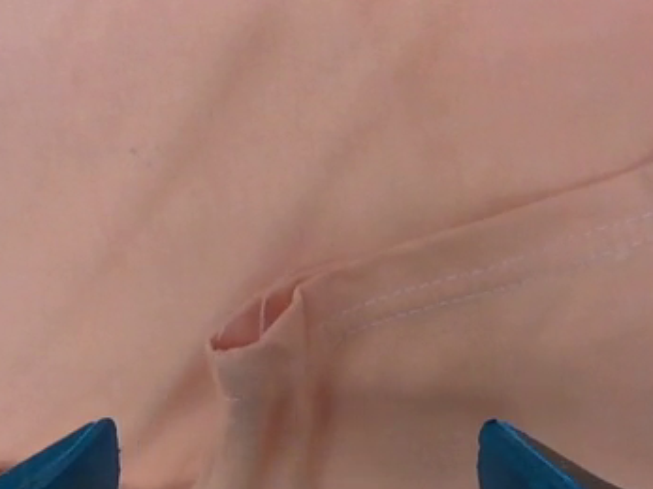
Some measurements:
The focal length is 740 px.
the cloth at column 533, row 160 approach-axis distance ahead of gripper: 7.7 cm
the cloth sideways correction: 6.0 cm right
